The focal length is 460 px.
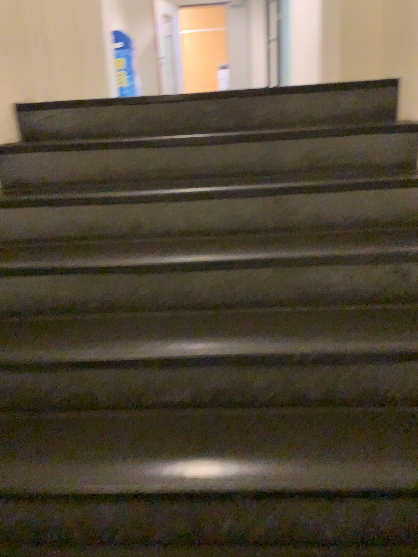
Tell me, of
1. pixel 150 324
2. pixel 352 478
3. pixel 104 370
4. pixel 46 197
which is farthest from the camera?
pixel 46 197

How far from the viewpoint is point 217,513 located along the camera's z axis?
101 centimetres

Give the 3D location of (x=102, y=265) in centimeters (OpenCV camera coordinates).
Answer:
(-32, -2, 142)

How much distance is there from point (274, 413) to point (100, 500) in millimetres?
460

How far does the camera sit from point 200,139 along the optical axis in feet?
5.94

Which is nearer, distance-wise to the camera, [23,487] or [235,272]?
[23,487]

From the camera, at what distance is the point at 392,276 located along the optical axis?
54.2 inches

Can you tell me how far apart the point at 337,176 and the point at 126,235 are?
82cm

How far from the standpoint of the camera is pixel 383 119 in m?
1.92

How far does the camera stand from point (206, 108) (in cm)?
201

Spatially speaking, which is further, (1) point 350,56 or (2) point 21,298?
(1) point 350,56

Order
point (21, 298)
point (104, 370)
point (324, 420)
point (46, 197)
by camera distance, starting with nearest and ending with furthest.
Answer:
point (324, 420) → point (104, 370) → point (21, 298) → point (46, 197)

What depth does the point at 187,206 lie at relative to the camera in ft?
5.30

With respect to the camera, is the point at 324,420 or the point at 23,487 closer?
the point at 23,487

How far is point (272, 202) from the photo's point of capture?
62.7 inches

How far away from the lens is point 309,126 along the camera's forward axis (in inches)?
74.6

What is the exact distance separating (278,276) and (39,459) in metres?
0.80

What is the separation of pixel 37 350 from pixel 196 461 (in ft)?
1.72

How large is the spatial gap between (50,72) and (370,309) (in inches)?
72.4

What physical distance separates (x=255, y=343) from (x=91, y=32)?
192 centimetres

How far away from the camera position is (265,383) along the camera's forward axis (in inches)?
46.8

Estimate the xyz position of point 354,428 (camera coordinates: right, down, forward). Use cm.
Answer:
(35, 37, 111)

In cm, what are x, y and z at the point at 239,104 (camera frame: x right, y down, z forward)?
(14, -72, 200)
